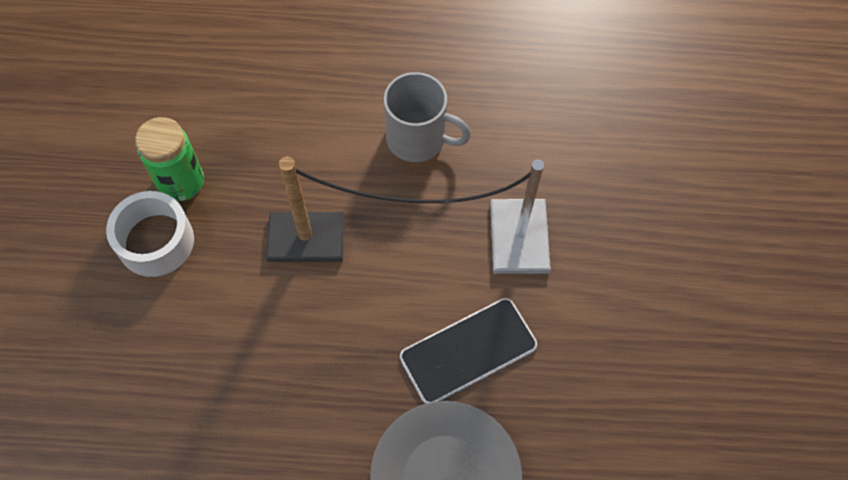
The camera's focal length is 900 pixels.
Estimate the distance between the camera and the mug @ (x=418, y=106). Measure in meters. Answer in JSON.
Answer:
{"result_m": 1.201}
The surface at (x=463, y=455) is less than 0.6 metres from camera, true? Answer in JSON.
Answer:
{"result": false}
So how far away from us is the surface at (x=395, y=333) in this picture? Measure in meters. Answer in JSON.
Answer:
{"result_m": 1.087}
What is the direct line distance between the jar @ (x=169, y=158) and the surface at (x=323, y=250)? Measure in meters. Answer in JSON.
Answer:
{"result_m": 0.214}
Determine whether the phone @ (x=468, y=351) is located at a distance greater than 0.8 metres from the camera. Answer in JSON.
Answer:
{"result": true}
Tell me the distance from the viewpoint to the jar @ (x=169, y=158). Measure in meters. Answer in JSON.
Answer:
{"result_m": 1.063}
